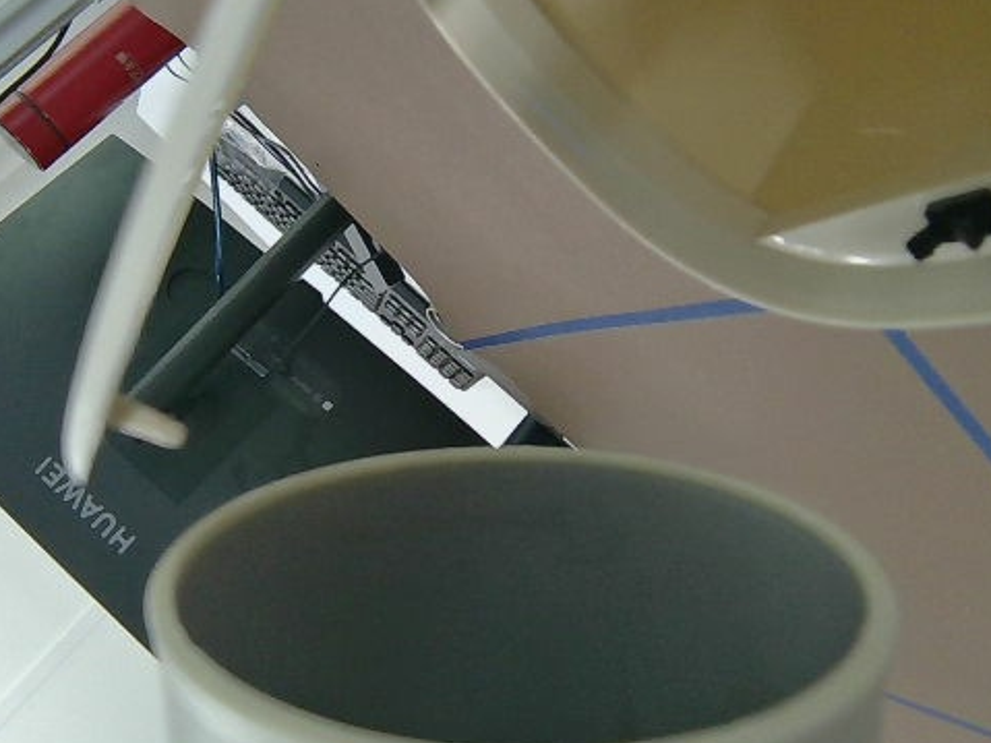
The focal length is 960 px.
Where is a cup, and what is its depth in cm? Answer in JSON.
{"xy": [454, 642], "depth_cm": 14.7}
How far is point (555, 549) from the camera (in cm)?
14.8
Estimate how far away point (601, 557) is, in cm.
14.7
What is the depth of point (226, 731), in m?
0.090
